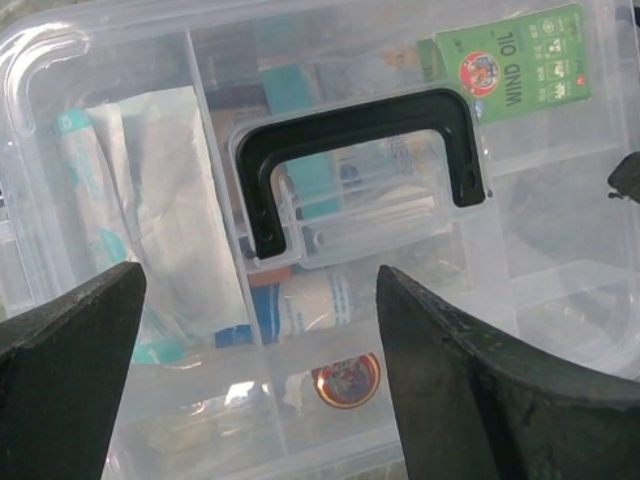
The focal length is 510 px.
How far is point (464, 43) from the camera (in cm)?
17.0
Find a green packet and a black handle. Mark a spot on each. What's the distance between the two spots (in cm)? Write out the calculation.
Green packet: at (522, 65), depth ≈ 17.5 cm
Black handle: at (441, 108), depth ≈ 16.5 cm
Gap across the image ≈ 3.6 cm
Depth gap = 17.5 − 16.5 = 1.0 cm
Distance = √(gap across the image² + depth gap²) = √(3.6² + 1.0²) = 3.7 cm
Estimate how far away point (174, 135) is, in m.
0.158
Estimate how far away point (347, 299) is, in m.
0.169
